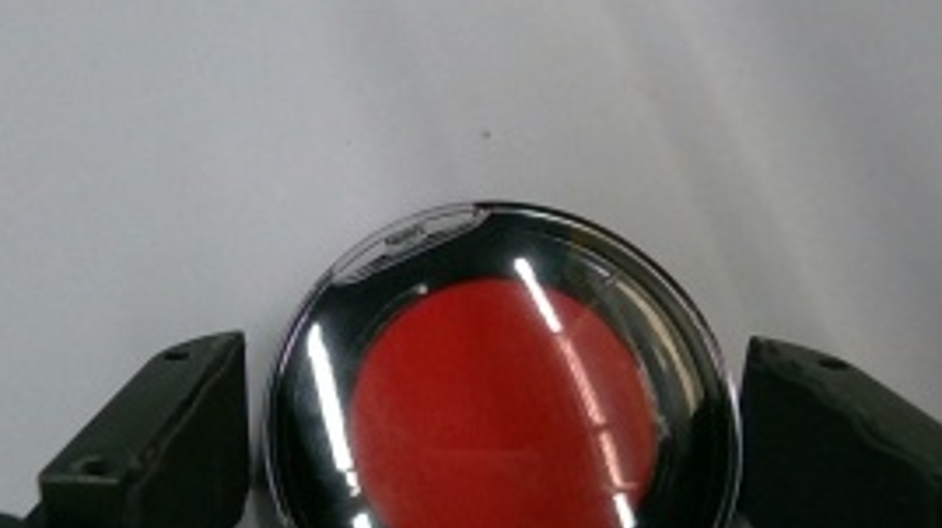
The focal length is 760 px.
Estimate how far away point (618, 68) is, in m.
0.129
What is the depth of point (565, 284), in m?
0.104
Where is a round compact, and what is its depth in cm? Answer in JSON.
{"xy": [502, 431], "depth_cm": 9.9}
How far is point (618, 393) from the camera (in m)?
0.100
